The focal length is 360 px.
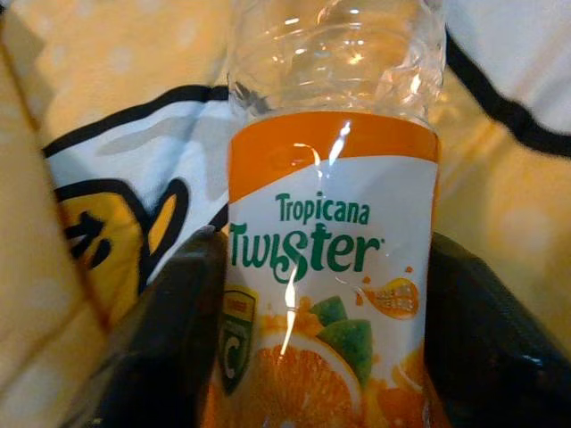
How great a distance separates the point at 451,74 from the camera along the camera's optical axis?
11.3 cm

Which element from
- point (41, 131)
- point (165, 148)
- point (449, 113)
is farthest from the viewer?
point (41, 131)

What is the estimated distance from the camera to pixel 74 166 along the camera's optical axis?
145 mm

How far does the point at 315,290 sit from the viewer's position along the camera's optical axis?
7.2cm

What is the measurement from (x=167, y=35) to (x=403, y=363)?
0.145 metres

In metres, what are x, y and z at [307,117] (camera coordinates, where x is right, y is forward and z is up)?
(0.004, 0.077, 0.020)

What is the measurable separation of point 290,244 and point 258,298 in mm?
13

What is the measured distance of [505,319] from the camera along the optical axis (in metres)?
0.062

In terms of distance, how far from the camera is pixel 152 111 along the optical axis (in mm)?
140

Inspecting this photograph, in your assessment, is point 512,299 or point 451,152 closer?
point 512,299

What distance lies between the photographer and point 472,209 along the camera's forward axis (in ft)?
0.332

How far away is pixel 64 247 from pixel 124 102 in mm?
61

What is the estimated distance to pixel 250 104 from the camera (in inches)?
3.79

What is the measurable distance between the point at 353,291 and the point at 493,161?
63 millimetres

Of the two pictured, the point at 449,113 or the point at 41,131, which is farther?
the point at 41,131

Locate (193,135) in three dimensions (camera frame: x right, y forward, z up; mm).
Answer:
(-35, 134, 28)

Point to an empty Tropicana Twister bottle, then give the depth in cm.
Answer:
(335,224), 7.2 cm

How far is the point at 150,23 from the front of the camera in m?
0.151
